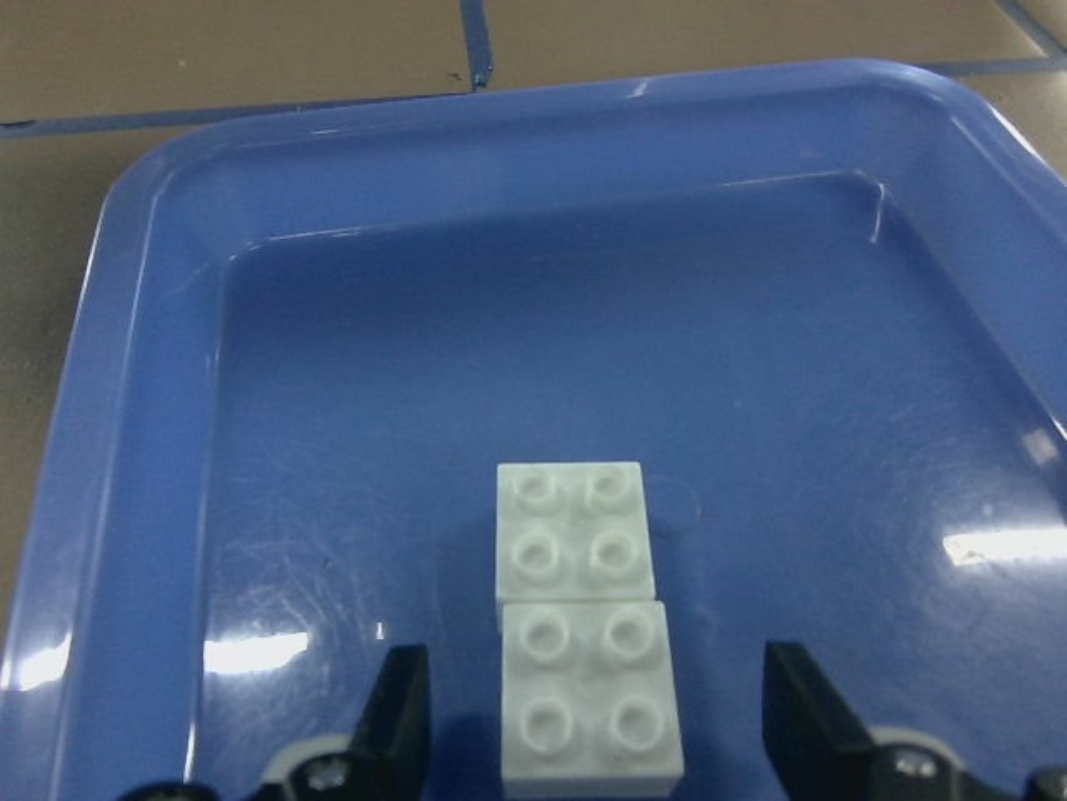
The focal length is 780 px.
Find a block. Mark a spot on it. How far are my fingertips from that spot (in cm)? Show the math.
Where the fingertips would meet: pixel (593, 680), depth ≈ 16.0 cm
Block: pixel (587, 688), depth ≈ 14.3 cm
Forward = object depth - fingertip depth = 14.3 - 16.0 = -1.7 cm
Right of the fingertips ≈ -0.2 cm
Down from the fingertips ≈ -0.4 cm
Total distance = √(forward² + right² + down²) = √((-1.7)² + (-0.2)² + (-0.4)²) = 1.8 cm
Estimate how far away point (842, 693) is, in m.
0.161
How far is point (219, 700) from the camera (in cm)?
16.0
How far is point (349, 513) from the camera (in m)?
0.187
